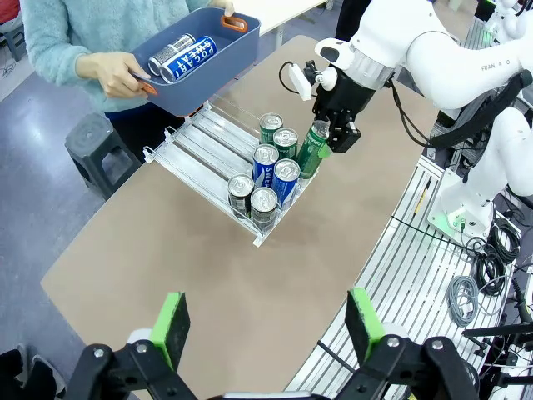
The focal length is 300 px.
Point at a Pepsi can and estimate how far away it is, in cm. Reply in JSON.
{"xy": [286, 168], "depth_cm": 58.6}
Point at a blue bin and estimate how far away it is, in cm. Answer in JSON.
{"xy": [180, 96], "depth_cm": 55.4}
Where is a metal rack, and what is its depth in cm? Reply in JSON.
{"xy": [210, 150], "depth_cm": 76.0}
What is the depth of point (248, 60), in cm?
65.2
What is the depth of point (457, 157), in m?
1.803
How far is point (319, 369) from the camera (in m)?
0.656
